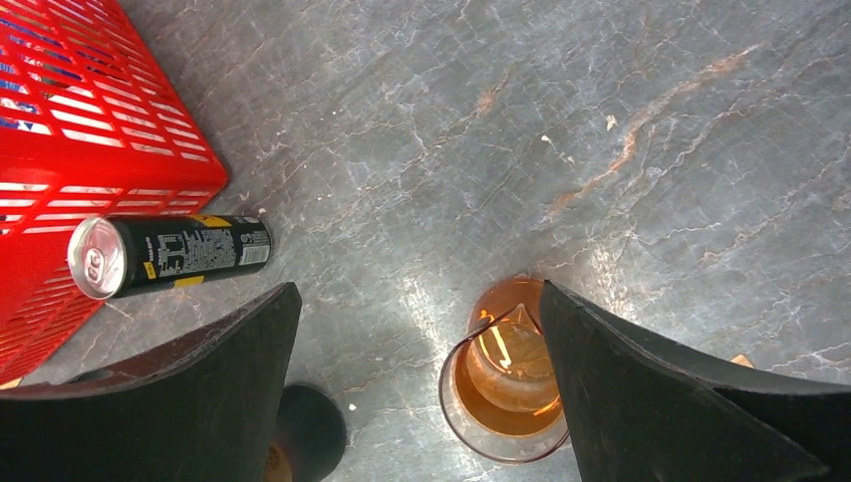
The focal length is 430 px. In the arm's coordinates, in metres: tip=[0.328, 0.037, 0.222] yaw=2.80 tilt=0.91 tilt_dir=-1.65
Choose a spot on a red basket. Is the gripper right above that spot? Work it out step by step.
Red basket: at (104, 150)
Going straight down, the gripper lands at: (502, 258)
Gap right in the picture: about -0.245 m
Gap up in the picture: about 0.080 m
Picture right, in the arm's axes = (cos(yaw), sin(yaw)) = (cos(2.80), sin(2.80)) = (-0.942, 0.335)
Picture up, in the arm's axes = (-sin(yaw), cos(yaw)) = (-0.335, -0.942)
Move = gap right * picture right + gap up * picture up = -0.245 * (-0.942, 0.335) + 0.080 * (-0.335, -0.942) = (0.204, -0.157) m
New position = tip + move = (0.328, 0.037) + (0.204, -0.157) = (0.532, -0.120) m
Distance to move = sqrt(0.204^2 + (-0.157)^2) = 0.257 m
Lined up (within 0.02 m)? 0.257 >= 0.02, so no
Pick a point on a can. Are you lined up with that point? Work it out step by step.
Can: at (136, 255)
Going straight down, the gripper lands at: (502, 258)
Gap right in the picture: about -0.217 m
Gap up in the picture: about 0.009 m
Picture right, in the arm's axes = (cos(yaw), sin(yaw)) = (cos(2.80), sin(2.80)) = (-0.942, 0.335)
Picture up, in the arm's axes = (-sin(yaw), cos(yaw)) = (-0.335, -0.942)
Move = gap right * picture right + gap up * picture up = -0.217 * (-0.942, 0.335) + 0.009 * (-0.335, -0.942) = (0.201, -0.081) m
New position = tip + move = (0.328, 0.037) + (0.201, -0.081) = (0.529, -0.044) m
Distance to move = sqrt(0.201^2 + (-0.081)^2) = 0.217 m
Lined up (within 0.02 m)? 0.217 >= 0.02, so no
